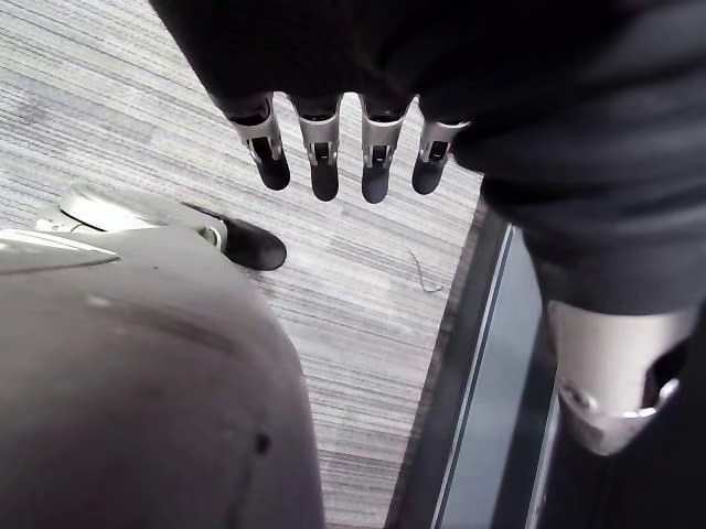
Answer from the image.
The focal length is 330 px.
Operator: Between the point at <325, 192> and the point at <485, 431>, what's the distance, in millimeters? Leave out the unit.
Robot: 533
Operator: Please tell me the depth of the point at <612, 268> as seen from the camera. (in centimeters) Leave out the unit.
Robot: 7
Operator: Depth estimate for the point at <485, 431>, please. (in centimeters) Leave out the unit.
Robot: 56
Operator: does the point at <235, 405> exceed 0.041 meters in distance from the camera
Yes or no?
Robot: Yes.
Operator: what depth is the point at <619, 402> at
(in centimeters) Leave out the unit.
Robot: 9
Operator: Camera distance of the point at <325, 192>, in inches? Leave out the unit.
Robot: 7
